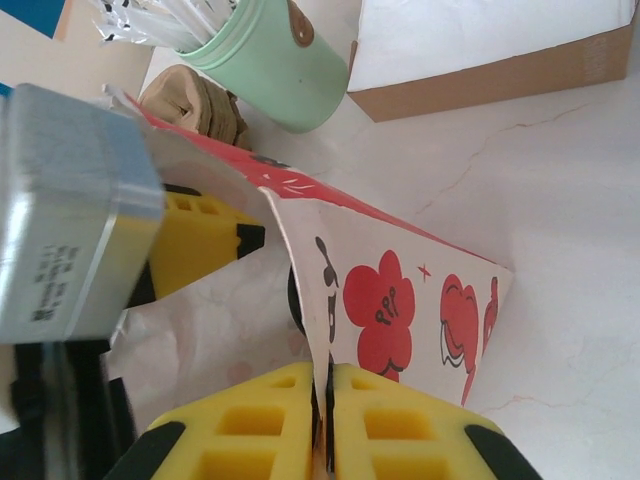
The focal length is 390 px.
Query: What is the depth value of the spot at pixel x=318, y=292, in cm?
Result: 9.3 centimeters from the camera.
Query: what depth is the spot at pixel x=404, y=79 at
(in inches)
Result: Around 13.0 inches.
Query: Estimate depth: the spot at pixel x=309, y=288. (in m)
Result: Around 0.090 meters.
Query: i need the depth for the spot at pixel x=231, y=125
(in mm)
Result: The depth is 442 millimeters.
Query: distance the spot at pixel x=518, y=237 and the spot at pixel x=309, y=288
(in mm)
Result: That's roughly 262 millimeters.
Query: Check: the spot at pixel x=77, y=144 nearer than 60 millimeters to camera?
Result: No
